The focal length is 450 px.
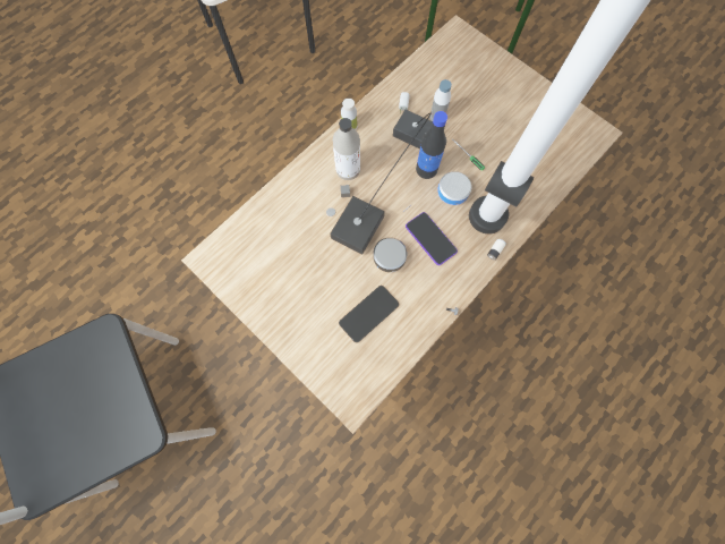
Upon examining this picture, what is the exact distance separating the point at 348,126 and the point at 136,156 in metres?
1.402

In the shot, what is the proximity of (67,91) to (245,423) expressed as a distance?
176.4 centimetres

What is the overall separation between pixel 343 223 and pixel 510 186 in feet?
1.340

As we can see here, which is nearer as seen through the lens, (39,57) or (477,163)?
(477,163)

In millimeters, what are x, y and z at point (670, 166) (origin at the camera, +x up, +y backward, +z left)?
(472, -1994, -1372)

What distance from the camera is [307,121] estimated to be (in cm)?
206.1

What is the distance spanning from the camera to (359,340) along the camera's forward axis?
108.2 centimetres

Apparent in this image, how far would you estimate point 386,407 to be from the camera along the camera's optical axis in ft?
5.564

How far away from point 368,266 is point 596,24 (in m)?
0.687

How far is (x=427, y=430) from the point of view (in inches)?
65.84

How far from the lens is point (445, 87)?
1.141m

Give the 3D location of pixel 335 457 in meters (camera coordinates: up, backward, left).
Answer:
(-0.681, -1.645, 0.098)

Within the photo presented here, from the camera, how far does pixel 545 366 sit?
1.740m

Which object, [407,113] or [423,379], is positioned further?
[423,379]

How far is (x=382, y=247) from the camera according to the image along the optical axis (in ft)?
3.681

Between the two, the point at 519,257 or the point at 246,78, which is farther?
the point at 246,78

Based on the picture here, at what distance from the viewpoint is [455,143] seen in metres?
1.240
